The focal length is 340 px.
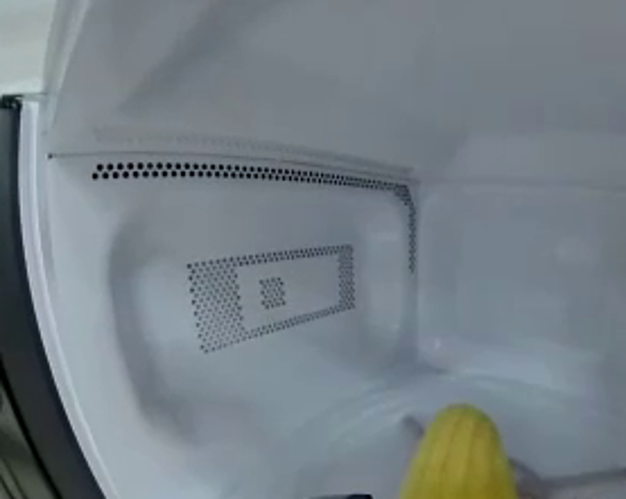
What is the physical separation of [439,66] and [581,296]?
0.205 meters

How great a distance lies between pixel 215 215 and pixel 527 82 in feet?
0.568

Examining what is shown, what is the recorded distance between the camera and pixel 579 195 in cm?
20.5

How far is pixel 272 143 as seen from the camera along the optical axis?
20.8cm

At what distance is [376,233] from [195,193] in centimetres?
16.2

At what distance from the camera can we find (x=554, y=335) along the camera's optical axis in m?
0.224

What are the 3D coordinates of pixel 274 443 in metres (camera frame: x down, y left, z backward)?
(0.131, 0.035, -0.227)

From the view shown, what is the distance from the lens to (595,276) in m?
0.198

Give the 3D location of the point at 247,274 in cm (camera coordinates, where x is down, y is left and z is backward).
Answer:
(1.6, 4.3, -24.4)

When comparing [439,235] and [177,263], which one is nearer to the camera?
[177,263]

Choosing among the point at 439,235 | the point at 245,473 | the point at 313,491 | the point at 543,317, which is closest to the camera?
the point at 313,491

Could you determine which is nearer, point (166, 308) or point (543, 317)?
point (166, 308)

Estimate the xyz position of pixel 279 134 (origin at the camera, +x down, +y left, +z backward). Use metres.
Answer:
(-0.063, 0.020, -0.204)

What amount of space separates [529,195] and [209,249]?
0.234 metres

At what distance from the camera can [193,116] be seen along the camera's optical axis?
0.176m

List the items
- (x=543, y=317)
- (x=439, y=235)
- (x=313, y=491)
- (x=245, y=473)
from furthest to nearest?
(x=439, y=235) → (x=543, y=317) → (x=245, y=473) → (x=313, y=491)

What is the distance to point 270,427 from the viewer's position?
234 mm

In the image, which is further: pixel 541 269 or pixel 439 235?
pixel 439 235

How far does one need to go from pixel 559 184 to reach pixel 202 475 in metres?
0.315

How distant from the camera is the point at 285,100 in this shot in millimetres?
174

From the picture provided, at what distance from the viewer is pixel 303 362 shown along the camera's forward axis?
27.1 centimetres

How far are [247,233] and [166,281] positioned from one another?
5.8 cm

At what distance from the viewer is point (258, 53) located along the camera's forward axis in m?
0.136
